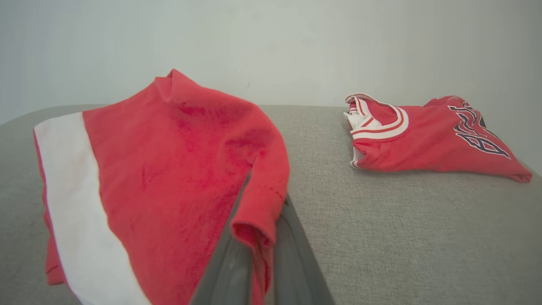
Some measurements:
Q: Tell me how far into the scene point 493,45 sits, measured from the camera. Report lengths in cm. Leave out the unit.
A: 43.9
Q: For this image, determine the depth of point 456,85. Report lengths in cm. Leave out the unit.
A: 49.7
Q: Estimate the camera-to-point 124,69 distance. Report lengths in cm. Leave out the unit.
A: 59.0
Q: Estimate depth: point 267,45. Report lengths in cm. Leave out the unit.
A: 51.0
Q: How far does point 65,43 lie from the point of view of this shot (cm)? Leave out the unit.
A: 56.8
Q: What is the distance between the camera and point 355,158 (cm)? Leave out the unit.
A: 24.0
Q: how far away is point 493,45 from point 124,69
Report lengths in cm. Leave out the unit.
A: 95.9
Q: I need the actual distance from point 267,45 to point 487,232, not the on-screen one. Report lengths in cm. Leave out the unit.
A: 53.4
